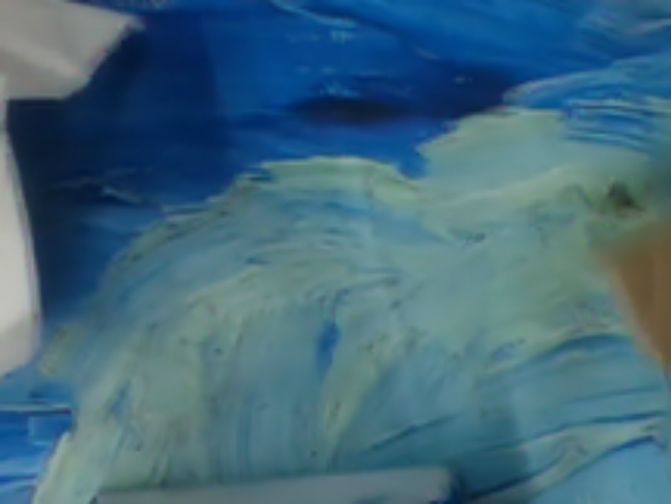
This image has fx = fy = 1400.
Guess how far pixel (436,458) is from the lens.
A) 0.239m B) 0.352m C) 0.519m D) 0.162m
B
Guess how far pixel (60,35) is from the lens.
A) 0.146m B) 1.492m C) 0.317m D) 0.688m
C
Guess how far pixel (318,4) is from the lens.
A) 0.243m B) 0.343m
B
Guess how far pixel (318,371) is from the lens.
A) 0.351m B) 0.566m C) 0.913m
A
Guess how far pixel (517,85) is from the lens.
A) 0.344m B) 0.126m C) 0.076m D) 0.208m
A
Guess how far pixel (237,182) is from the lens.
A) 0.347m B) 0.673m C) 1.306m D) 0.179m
A
